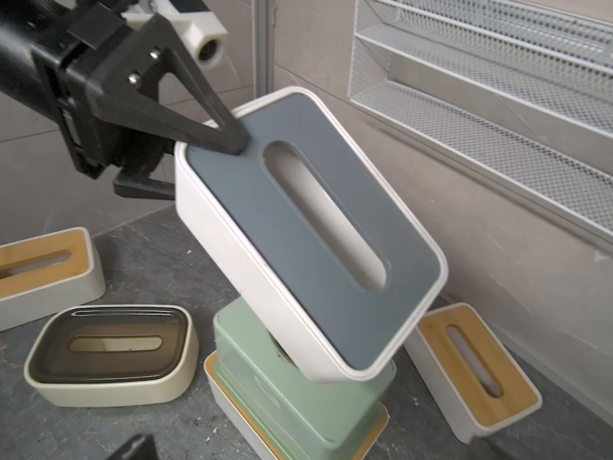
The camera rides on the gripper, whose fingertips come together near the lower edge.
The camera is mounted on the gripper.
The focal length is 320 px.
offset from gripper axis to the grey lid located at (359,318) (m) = 0.025 to the right and 0.025 down
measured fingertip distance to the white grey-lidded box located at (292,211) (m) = 0.135
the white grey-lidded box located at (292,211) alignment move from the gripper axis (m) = 0.016 to the left and 0.028 up
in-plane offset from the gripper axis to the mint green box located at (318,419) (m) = 0.001 to the right and 0.145 down
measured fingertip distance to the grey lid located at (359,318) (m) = 0.106
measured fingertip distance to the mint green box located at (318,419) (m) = 0.195
